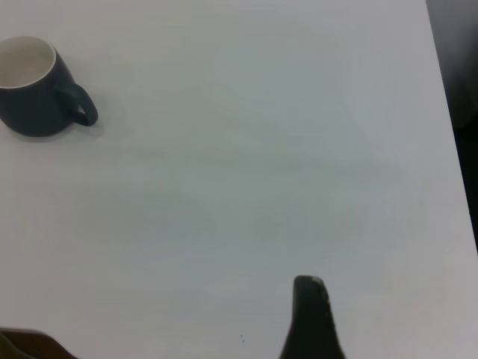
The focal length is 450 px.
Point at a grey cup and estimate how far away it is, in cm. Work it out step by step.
Pixel: (33, 90)
Opposite edges: (48, 43), (48, 135)
Span in pixels = 135 - 43 = 92 px
Actual span: about 11.0 cm
Distance from the camera = focal length * actual span / span in pixels = 450 * 11.0 / 92 = 53.8 cm
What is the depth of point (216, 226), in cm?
50.6
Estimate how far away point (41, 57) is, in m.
0.519
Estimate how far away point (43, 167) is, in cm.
53.9
